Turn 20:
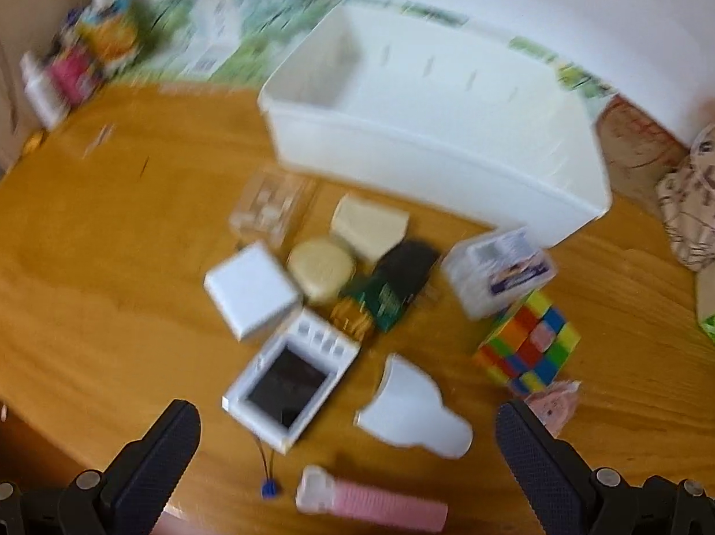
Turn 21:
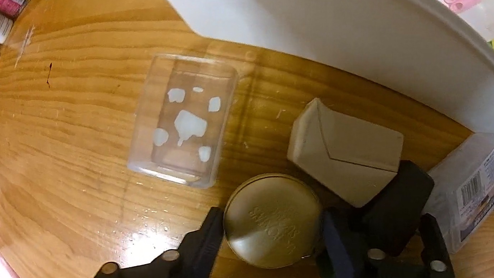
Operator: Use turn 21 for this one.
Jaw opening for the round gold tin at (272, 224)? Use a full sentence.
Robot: The round gold tin at (272, 224) is roughly 2.0 inches across.
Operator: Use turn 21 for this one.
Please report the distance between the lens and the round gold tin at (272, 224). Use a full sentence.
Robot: Seen from the camera, the round gold tin at (272, 224) lies at a depth of 4.2 inches.
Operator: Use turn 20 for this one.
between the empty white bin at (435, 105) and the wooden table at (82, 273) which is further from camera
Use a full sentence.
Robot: Comparing how far the empty white bin at (435, 105) and the wooden table at (82, 273) are from the camera, the farther is the empty white bin.
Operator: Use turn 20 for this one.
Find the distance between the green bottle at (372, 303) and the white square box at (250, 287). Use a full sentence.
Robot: The Euclidean distance from the green bottle at (372, 303) to the white square box at (250, 287) measures 3.4 inches.
